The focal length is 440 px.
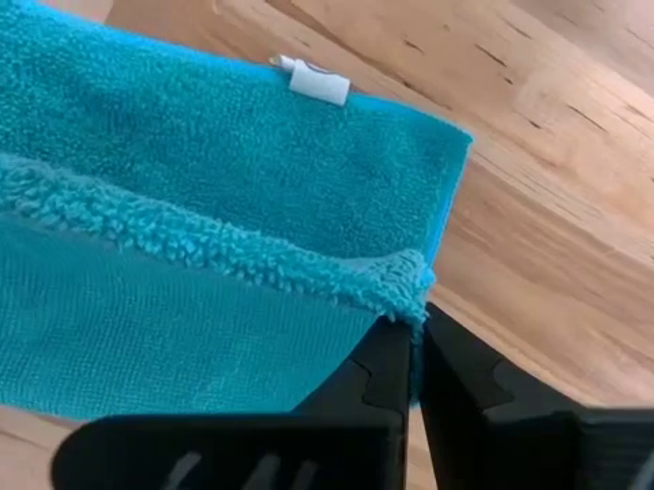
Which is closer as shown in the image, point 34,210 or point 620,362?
point 34,210

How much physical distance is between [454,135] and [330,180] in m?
0.05

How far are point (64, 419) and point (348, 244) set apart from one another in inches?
5.03

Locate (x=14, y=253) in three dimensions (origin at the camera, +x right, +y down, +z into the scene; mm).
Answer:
(-104, 3, 158)

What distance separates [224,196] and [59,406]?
9.7 cm

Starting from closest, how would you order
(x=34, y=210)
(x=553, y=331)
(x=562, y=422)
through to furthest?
(x=562, y=422), (x=34, y=210), (x=553, y=331)

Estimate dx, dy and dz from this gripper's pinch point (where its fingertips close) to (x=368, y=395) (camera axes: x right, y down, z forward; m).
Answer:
(-0.016, 0.003, -0.046)

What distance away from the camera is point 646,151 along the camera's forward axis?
0.538 ft

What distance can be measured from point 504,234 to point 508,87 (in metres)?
0.06

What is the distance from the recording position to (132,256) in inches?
6.19

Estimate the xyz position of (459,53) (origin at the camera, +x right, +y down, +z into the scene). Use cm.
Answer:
(5.0, -7.1, 15.9)

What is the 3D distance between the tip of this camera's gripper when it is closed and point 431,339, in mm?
26

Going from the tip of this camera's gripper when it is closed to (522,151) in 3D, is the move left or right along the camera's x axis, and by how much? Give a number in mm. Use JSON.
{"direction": "right", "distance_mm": 54}

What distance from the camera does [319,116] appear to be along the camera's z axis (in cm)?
16.1

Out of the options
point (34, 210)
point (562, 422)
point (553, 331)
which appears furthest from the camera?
point (553, 331)

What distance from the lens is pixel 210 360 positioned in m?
0.16

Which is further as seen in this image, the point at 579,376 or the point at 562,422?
the point at 579,376

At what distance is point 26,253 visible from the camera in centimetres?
15.8

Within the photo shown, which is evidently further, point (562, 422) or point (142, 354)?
point (142, 354)

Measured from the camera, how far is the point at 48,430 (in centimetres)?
17.9

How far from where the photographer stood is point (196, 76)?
0.517 feet

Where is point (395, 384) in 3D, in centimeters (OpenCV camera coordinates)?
(1.0, 2.1, 6.5)

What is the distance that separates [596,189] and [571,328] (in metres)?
0.06

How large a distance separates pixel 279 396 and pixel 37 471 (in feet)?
0.34

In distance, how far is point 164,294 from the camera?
15.8cm

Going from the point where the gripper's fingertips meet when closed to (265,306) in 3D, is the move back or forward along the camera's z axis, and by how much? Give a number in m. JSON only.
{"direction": "forward", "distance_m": 0.047}

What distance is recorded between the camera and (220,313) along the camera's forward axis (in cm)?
15.7
